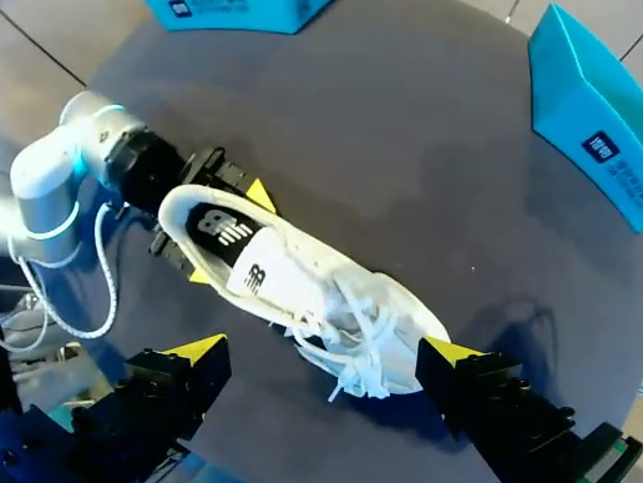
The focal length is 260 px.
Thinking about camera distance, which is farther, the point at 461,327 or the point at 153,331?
the point at 153,331

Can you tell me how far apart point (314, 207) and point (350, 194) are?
4.3 cm

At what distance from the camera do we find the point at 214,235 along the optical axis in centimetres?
25.1

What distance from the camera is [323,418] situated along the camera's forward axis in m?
0.25

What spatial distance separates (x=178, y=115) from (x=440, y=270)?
0.42 metres

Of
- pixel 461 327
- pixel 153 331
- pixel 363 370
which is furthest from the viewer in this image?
pixel 153 331

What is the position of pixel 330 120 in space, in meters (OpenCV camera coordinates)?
(0.011, -0.150, 0.302)

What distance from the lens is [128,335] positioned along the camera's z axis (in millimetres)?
283

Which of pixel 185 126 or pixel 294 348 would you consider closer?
pixel 294 348

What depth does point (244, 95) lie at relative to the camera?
0.32m

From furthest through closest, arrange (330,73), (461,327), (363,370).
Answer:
(330,73) > (461,327) > (363,370)

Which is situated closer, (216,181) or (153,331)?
(216,181)

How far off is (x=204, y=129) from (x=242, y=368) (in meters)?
0.32

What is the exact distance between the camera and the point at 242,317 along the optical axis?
275 millimetres

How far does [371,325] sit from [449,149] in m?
0.24

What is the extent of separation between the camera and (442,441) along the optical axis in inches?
9.07

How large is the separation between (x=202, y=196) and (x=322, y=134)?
0.560 feet

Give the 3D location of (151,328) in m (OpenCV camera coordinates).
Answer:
(-0.226, 0.115, 0.282)

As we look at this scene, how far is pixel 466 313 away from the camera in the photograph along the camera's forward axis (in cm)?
25.4

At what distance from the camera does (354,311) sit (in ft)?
0.58

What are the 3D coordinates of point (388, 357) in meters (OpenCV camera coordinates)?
(0.053, 0.092, 0.189)

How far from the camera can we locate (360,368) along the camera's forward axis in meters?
0.18

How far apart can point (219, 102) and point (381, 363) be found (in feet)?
1.25
